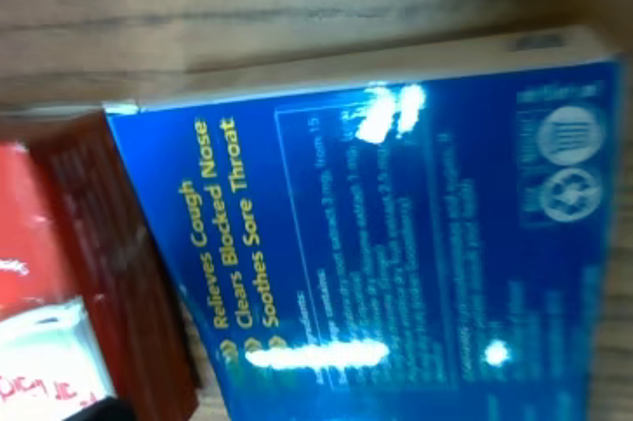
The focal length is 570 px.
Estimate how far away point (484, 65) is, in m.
0.085
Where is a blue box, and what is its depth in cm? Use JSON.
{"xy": [376, 185], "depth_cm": 9.0}
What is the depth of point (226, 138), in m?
0.090
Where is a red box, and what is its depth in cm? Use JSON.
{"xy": [16, 322], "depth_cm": 11.6}
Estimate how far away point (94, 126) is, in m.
0.113
